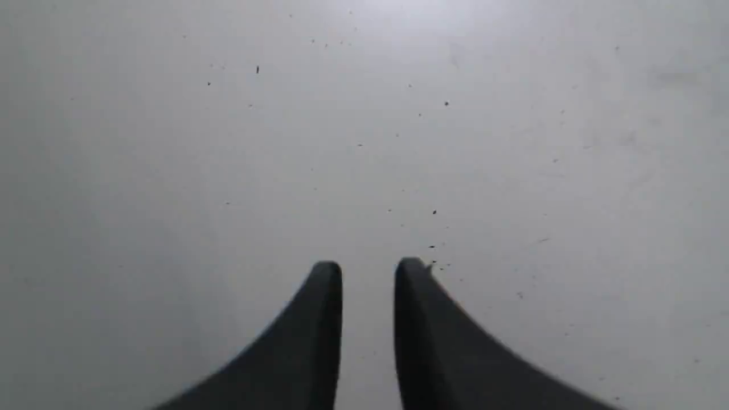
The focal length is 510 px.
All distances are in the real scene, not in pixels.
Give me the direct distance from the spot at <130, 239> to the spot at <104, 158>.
Estimated: 4.9 centimeters.
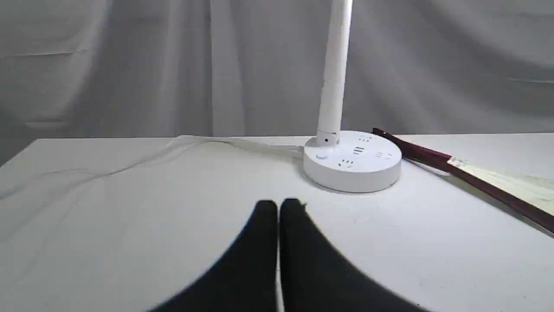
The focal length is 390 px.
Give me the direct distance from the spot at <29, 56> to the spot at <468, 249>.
Estimated: 156.1 centimeters.
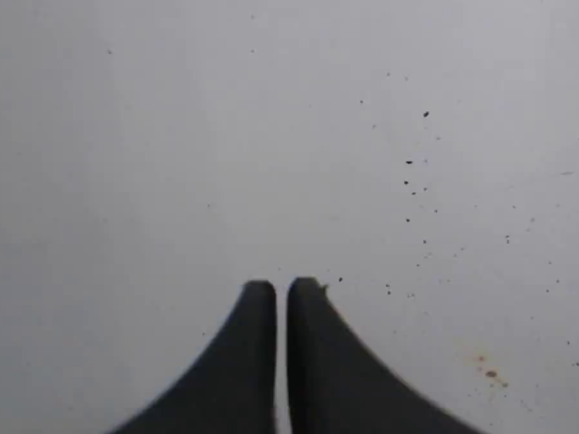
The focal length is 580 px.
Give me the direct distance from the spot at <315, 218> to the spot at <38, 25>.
Estimated: 12.1 centimeters.
